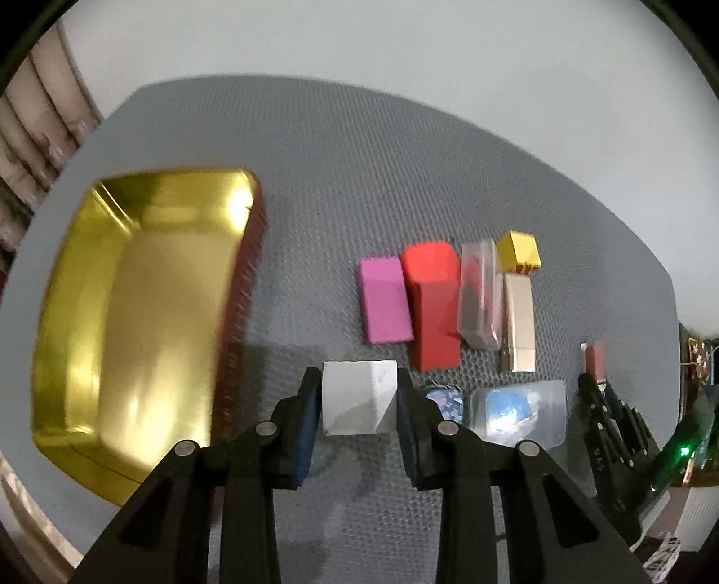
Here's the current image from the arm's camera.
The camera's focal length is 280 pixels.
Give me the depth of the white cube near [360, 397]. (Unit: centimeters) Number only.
10.6

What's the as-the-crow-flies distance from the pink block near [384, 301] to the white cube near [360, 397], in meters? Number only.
0.084

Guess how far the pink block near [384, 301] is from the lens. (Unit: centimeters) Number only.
17.8

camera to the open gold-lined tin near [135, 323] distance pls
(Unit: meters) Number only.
0.162

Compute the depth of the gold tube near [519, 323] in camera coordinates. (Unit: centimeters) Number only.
18.0

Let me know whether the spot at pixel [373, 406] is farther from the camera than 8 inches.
no

